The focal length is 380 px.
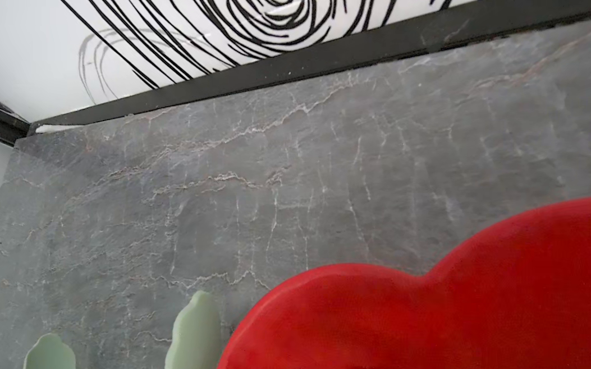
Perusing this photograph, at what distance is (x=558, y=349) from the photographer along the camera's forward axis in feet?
0.31

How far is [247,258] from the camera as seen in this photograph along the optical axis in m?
0.20

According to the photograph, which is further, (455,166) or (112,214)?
(112,214)

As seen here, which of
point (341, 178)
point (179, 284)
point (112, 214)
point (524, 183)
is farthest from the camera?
point (112, 214)

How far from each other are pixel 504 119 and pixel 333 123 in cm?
7.8

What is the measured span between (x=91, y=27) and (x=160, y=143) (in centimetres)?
11.2

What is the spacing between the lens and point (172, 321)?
21.3cm

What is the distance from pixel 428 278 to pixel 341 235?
7.7 centimetres

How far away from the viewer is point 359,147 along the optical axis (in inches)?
7.33

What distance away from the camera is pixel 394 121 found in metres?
0.18

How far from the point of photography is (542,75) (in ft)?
0.50

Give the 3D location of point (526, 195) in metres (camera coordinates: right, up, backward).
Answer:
(0.084, -0.005, -0.139)

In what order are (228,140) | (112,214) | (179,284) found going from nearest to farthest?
1. (179,284)
2. (228,140)
3. (112,214)

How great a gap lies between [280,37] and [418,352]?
213 mm

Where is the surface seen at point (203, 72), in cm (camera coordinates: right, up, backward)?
(-7.5, 8.3, -31.8)

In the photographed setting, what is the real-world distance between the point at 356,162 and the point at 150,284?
0.15m

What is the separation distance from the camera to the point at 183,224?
23.7 centimetres

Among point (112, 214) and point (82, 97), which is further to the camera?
point (82, 97)

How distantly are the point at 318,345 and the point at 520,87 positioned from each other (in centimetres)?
12.2

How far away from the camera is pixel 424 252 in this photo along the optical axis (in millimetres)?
151

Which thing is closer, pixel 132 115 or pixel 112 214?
pixel 112 214

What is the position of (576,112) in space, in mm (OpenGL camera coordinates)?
(101, 23, -141)

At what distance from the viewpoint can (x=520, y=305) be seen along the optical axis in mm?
94
